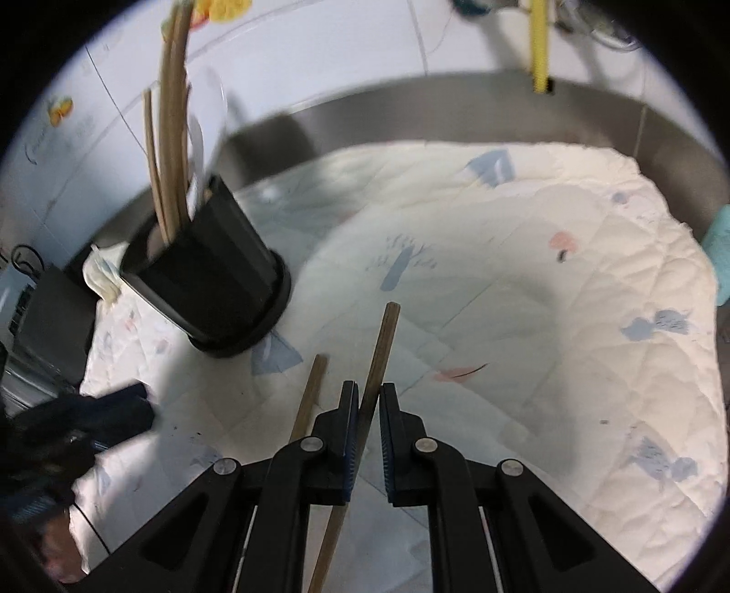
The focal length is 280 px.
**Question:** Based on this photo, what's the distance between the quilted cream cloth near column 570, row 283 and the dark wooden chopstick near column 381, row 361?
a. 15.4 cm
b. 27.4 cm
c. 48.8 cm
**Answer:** a

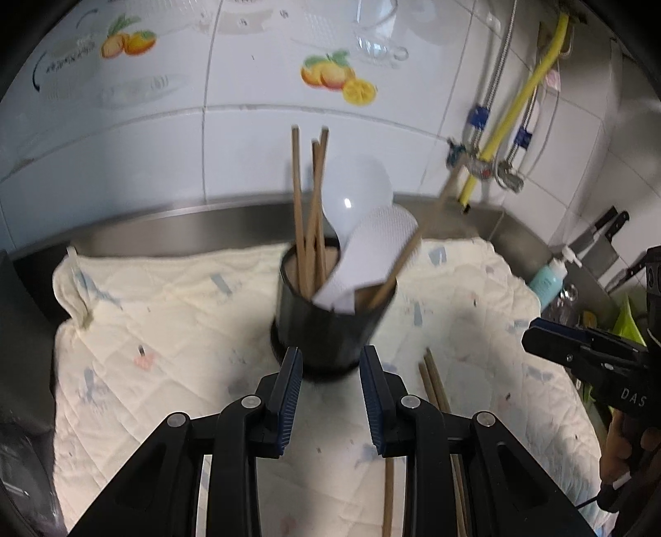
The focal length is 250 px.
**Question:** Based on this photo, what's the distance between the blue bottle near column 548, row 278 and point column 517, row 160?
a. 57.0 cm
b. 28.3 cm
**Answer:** b

